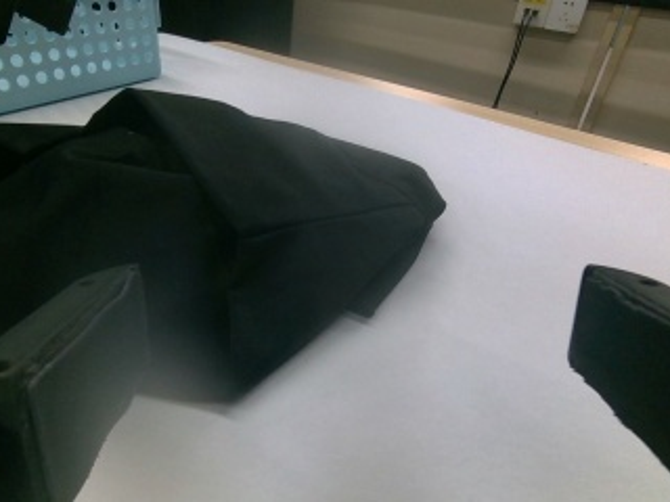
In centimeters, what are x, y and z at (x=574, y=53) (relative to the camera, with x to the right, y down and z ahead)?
(65.8, -54.4, 126.8)

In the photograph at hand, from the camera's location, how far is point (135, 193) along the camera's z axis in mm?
167

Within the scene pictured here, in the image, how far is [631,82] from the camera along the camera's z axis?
1.242m

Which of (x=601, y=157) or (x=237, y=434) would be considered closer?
(x=237, y=434)

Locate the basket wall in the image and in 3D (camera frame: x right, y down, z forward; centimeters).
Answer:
(32, 51), at (-24.2, -16.0, 35.1)

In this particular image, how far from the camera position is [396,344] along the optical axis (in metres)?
0.190

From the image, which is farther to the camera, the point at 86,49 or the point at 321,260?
the point at 86,49

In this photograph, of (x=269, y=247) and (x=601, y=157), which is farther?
(x=601, y=157)

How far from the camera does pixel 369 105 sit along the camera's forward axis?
1.403 feet

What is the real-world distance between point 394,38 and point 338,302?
150.8cm

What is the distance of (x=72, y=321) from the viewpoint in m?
0.068

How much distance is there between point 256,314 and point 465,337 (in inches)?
3.51

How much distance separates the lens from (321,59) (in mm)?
1672

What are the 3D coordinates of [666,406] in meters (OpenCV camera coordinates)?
(0.052, 0.024, 0.073)

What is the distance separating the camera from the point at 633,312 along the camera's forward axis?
0.078 metres

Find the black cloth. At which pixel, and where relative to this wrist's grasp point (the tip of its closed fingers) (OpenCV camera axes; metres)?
(187, 199), offset (-0.060, -0.026, 0.057)

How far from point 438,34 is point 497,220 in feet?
4.403

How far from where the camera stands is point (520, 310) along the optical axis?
0.212 meters

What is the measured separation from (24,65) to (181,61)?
19.2cm
